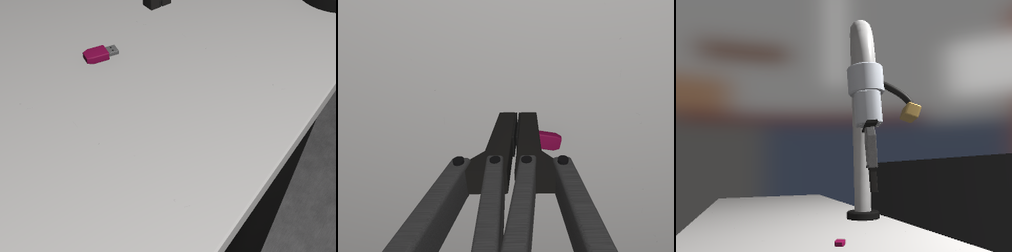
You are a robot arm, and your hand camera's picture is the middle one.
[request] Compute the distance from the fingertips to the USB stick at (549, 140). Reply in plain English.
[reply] Distance from the fingertips to the USB stick at (549, 140): 10.7 cm.
